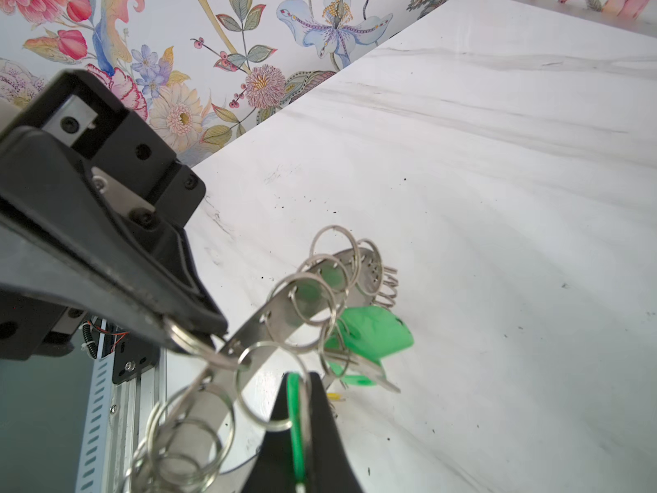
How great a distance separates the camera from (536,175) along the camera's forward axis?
0.32m

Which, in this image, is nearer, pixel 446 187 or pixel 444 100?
pixel 446 187

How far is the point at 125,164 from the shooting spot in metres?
0.11

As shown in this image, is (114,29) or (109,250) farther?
(114,29)

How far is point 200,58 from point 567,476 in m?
0.68

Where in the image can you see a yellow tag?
(335, 397)

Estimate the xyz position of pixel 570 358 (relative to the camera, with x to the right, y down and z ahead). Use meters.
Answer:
(0.187, 0.081, 0.242)

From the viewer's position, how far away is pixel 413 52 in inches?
19.37

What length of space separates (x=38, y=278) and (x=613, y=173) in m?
0.43

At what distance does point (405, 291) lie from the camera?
11.90 inches

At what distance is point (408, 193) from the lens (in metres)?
0.36

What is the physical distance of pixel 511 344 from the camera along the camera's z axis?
0.842ft

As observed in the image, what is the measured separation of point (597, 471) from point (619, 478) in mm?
10

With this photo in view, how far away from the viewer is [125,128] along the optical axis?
105mm

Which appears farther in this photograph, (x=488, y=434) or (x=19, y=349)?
(x=488, y=434)

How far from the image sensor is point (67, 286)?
6.3 centimetres

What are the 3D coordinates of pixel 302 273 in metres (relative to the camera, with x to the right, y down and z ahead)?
(-0.009, 0.008, 0.092)

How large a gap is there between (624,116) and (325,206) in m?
0.33
